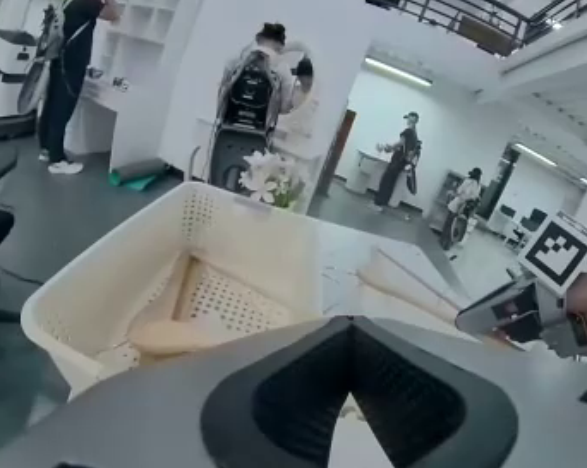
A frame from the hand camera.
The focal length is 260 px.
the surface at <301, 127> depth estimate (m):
2.11
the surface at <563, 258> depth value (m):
0.18
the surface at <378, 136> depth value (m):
3.99
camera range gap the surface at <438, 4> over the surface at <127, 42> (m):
0.37
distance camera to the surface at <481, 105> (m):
3.35
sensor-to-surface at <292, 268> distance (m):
0.51
